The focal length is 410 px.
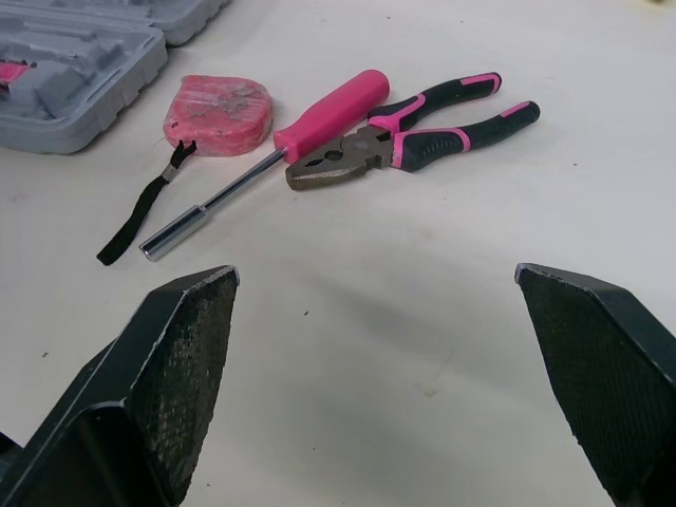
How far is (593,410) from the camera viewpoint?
0.072 m

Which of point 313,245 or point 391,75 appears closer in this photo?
point 313,245

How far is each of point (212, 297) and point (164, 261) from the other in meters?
0.132

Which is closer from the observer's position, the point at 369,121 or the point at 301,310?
the point at 301,310

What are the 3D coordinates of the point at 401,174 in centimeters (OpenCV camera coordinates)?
(3.4, -4.6, 23.1)

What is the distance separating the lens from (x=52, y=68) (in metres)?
0.244

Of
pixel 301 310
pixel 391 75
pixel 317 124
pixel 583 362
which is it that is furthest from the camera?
pixel 391 75

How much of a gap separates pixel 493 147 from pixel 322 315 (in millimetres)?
146

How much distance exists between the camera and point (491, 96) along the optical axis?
10.58 inches

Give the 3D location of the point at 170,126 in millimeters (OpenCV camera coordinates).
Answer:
(-97, -74, 233)

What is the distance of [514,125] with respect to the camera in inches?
9.25

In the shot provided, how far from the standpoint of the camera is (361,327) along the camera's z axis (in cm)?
18.0

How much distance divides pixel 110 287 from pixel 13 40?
19.8 centimetres

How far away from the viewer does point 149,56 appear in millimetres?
266

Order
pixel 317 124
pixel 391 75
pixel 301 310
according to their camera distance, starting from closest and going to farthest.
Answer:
pixel 301 310 < pixel 317 124 < pixel 391 75

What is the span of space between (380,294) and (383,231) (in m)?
0.036

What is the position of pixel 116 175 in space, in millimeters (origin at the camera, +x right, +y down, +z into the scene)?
(-128, -46, 233)

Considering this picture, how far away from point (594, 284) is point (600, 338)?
0.45 inches

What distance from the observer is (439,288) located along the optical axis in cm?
19.2

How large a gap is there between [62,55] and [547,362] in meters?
0.312

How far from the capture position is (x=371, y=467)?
14.2 cm

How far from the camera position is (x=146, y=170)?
0.776 ft

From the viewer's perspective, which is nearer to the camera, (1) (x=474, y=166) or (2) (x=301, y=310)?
(2) (x=301, y=310)
